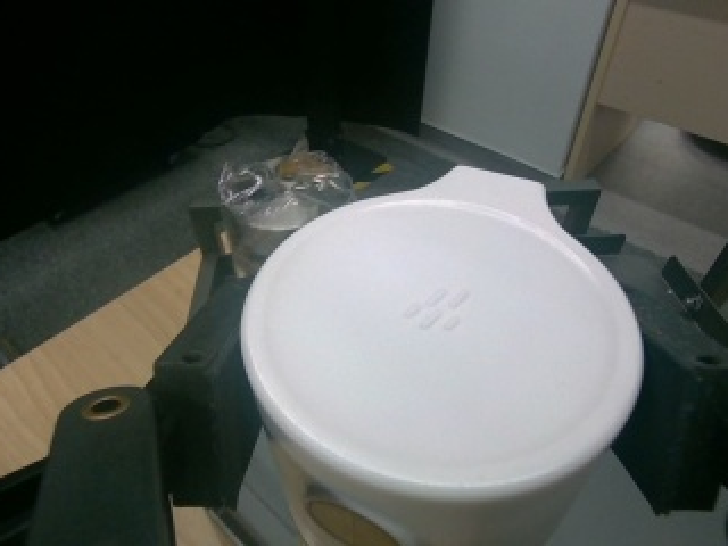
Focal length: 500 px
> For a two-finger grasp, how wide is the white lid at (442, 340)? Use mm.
60 millimeters
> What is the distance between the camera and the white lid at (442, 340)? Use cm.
7.7 centimeters
